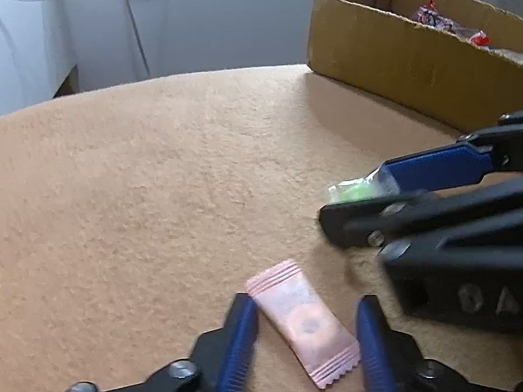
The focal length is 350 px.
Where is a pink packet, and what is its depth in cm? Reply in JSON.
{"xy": [305, 326], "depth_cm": 11.7}
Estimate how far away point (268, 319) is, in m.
0.121
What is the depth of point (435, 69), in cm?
18.0
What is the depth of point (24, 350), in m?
0.098
